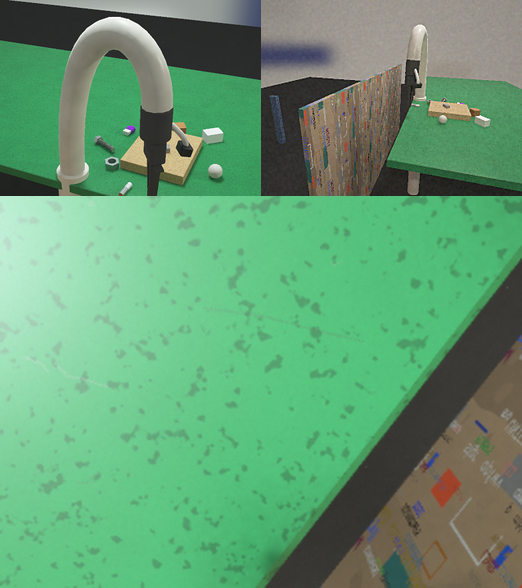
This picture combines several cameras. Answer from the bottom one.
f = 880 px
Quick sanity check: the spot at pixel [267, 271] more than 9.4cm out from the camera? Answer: Yes
